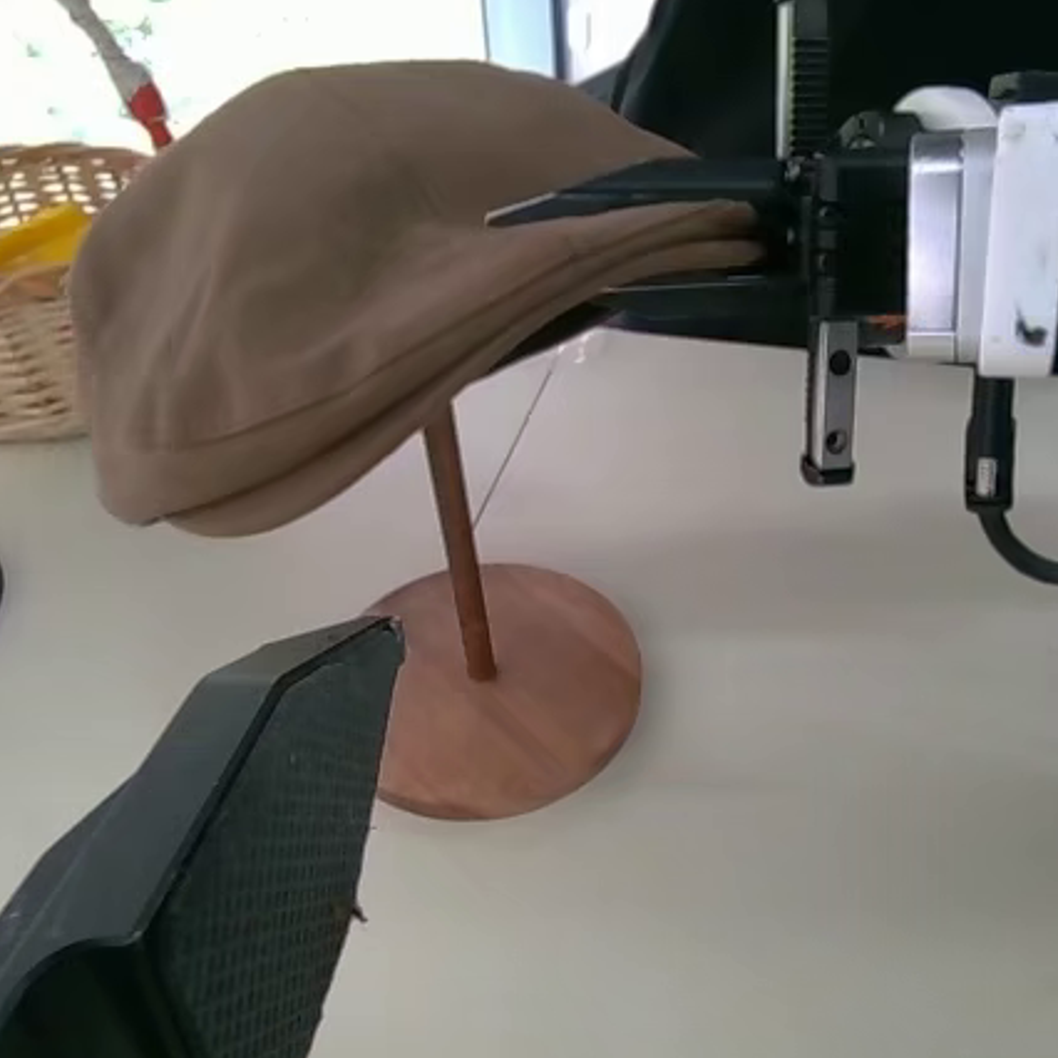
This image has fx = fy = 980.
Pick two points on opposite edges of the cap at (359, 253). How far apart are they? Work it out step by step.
Physical size ≈ 17.4 cm
Opposite edges: (85, 410), (609, 112)
Size in the image = √((609 - 85)² + (410 - 112)²) = 603 px
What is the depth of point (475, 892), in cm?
35.0
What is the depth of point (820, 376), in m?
0.24
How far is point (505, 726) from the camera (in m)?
0.40
